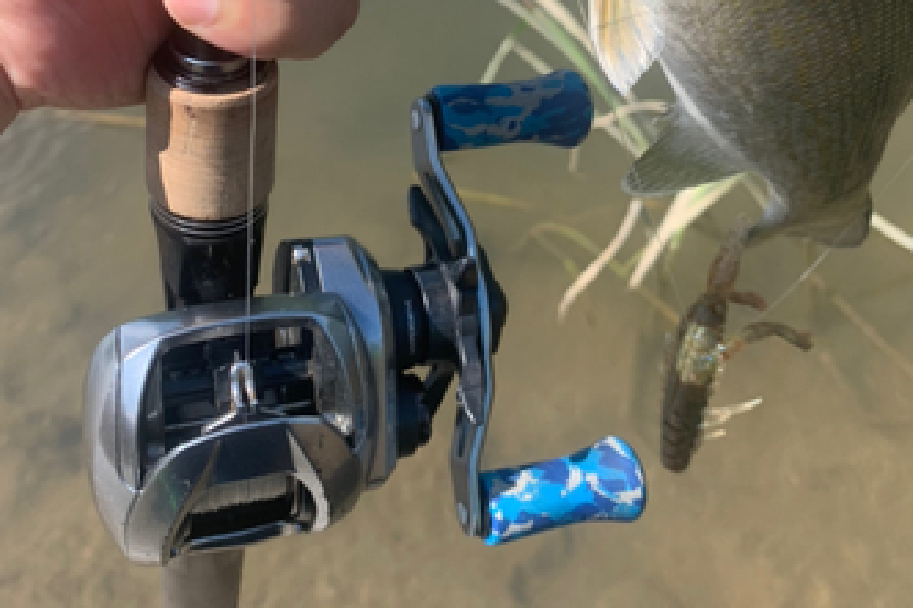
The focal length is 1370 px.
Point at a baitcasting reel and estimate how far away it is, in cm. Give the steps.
Position in the image: (339, 375)
Opposite edges: (103, 513), (587, 127)
Apparent size = √((587 - 103)² + (513 - 127)²) = 619 px
Real size ≈ 10.8 cm
Depth = focal length × real size / apparent size = 1370 × 10.8 / 619 = 23.9 cm
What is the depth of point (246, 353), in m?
0.238
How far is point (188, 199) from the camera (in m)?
0.277
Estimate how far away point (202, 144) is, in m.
0.271
